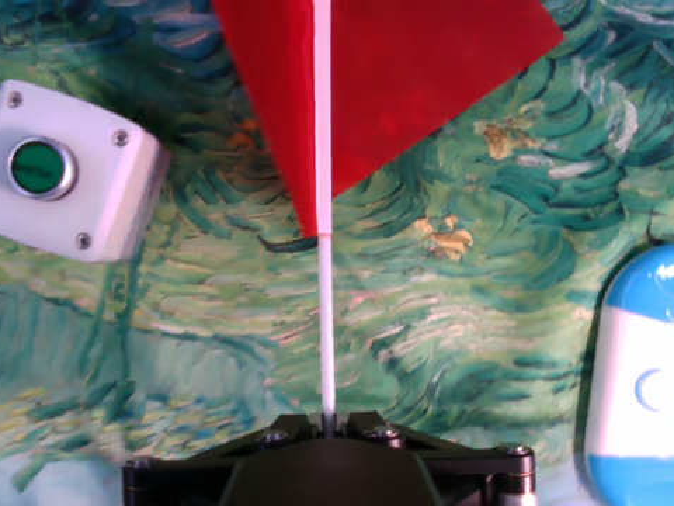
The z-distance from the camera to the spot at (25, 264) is 14.7 inches.
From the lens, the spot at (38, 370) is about 14.8 inches away.
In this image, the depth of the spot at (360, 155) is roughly 14.3 inches.
